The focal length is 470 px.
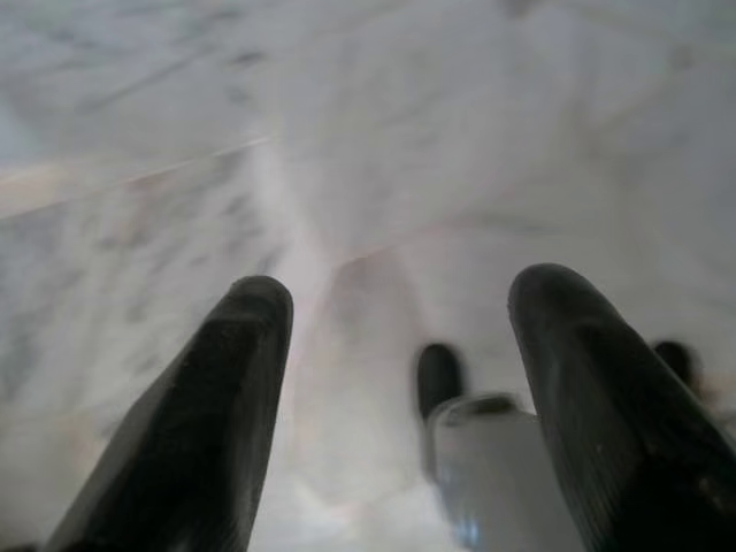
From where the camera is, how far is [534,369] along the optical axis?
9.1 cm

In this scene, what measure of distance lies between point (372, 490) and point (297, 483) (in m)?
0.105

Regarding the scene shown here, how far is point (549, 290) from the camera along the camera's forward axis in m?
0.092

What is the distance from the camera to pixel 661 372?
0.065 m

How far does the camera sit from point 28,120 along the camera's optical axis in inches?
31.37

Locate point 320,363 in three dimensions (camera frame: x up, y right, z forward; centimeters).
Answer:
(-12.2, -6.8, 65.2)

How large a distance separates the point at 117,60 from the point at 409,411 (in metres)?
0.748

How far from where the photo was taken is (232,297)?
8.6 centimetres

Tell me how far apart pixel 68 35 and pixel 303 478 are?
831 millimetres

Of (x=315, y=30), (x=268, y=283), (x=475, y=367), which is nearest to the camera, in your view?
(x=268, y=283)

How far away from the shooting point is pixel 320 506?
649mm

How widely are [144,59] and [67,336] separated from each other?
1.541 ft

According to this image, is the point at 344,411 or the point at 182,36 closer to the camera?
the point at 344,411

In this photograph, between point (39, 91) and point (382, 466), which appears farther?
point (39, 91)

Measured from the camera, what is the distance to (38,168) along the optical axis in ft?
2.553

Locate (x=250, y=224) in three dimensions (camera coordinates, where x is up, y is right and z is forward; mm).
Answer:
(73, -168, 662)

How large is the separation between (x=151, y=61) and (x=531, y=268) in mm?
863

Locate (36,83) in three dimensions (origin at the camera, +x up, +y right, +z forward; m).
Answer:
(0.332, -0.572, 0.802)

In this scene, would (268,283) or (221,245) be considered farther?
(221,245)

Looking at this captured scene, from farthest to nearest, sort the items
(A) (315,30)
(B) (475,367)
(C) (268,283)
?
(A) (315,30)
(B) (475,367)
(C) (268,283)

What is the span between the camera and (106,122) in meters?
0.776

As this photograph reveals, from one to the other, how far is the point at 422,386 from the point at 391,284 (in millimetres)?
144

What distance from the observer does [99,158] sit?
76.2 centimetres
